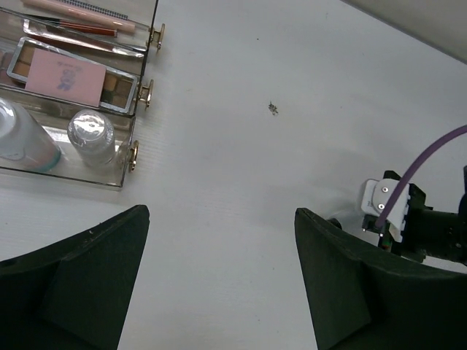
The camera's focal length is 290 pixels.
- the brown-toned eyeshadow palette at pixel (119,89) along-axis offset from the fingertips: 0.221 m
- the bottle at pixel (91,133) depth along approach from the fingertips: 0.103 m
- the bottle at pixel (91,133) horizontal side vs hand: left
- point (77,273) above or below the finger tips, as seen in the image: below
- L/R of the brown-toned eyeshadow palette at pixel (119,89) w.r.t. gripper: left
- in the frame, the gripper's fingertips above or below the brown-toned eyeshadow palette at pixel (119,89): below
